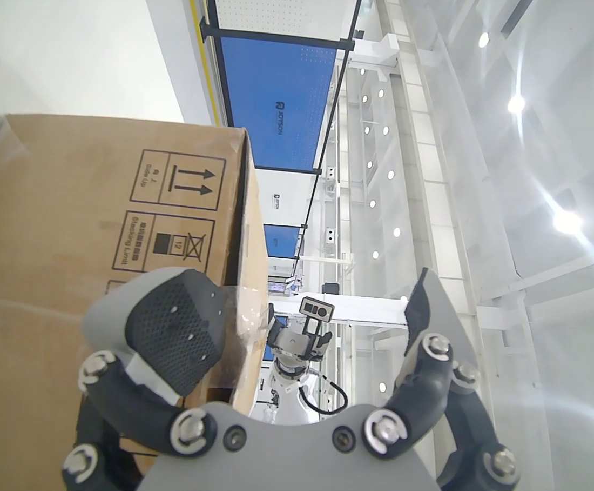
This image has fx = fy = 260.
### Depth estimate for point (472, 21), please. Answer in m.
Approximately 4.998 metres.

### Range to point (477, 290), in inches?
I'd say 188.6 inches.

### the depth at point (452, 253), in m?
Approximately 5.141 metres.

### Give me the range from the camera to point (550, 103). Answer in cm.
Point (550, 103) sits about 366.9 centimetres away.

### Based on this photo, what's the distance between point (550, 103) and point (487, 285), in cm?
About 304.6 centimetres, straight-line.

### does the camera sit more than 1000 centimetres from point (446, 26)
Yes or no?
no

